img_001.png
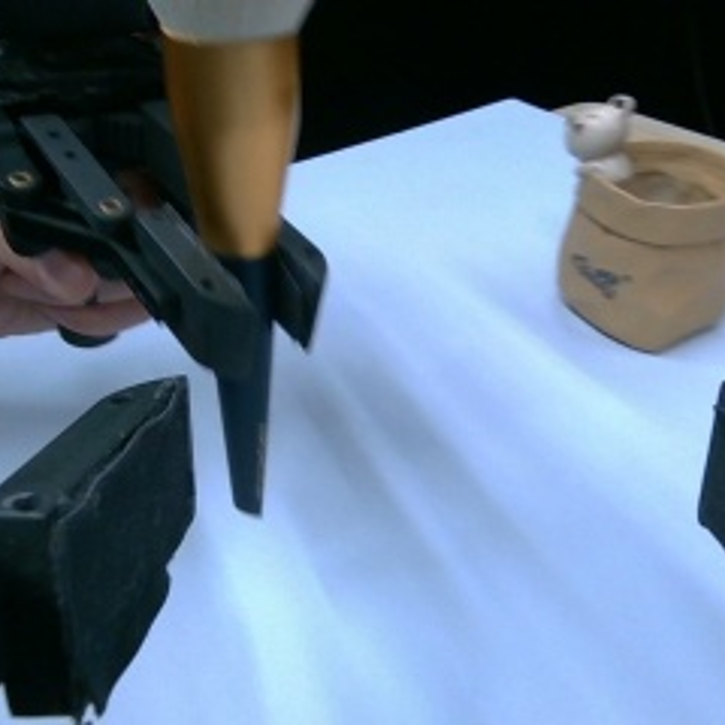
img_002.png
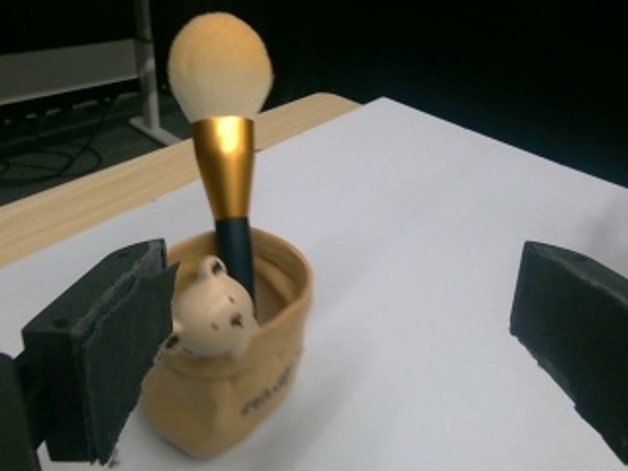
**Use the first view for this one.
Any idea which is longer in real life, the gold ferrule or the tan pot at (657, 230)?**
tan pot

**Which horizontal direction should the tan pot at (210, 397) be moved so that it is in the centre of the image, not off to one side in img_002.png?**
right

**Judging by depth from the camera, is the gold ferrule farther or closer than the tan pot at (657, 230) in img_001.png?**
closer

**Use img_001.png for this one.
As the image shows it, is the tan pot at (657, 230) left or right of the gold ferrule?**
right

